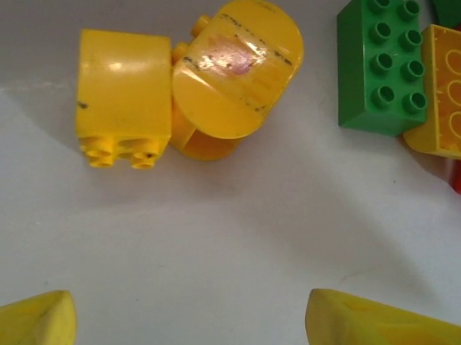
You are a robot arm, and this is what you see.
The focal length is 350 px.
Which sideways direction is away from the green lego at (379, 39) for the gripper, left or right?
Left

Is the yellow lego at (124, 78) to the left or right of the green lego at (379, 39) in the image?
Left

